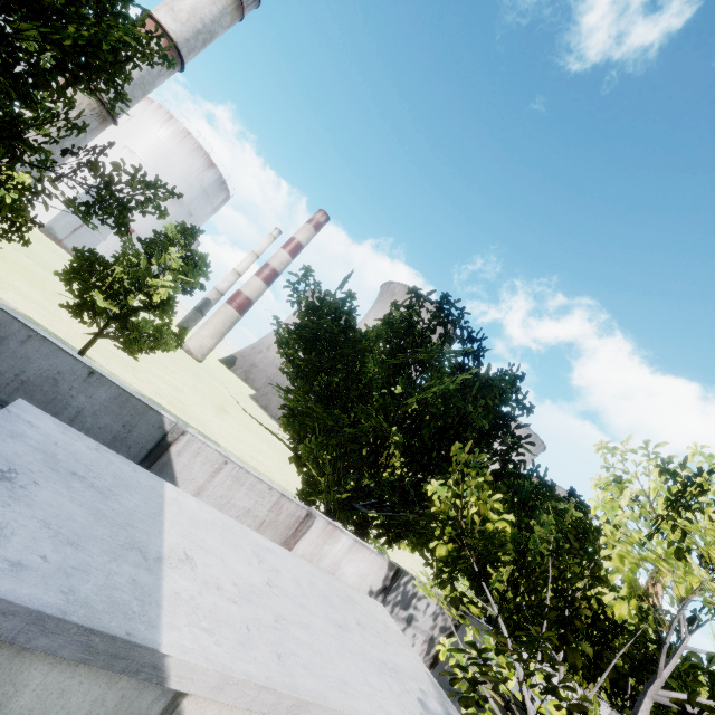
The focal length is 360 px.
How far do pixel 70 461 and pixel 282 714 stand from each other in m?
2.55

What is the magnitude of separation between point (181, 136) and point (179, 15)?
37.6m

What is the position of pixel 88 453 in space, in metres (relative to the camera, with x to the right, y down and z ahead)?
(-2.53, 0.90, 3.37)

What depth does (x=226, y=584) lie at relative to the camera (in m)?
3.10

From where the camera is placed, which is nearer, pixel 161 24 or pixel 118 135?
pixel 161 24

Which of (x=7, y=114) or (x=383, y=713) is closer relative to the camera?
(x=383, y=713)

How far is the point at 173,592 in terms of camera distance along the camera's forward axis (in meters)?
2.55

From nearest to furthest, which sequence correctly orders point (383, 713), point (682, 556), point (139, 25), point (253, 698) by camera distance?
point (253, 698)
point (383, 713)
point (682, 556)
point (139, 25)

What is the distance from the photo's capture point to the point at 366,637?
13.9 ft

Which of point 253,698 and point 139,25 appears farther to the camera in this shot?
point 139,25

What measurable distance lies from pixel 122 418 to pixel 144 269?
851cm

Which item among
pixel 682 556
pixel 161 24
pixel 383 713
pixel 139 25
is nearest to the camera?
pixel 383 713

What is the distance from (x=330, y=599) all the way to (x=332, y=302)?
22.1 ft

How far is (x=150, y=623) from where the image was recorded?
2.17m

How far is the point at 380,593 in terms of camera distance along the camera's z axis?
785 centimetres

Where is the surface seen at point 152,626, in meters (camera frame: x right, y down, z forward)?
(-1.24, 1.63, 2.17)

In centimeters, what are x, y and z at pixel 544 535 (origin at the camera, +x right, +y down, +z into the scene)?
(402, 383, 769)

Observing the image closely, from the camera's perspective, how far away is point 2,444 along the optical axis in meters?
2.62

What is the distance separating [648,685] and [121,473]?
698 centimetres

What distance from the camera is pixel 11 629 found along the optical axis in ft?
5.65

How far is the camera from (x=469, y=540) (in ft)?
14.2

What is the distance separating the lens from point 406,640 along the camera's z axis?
16.7ft

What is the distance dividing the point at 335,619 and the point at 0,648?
3.13 metres
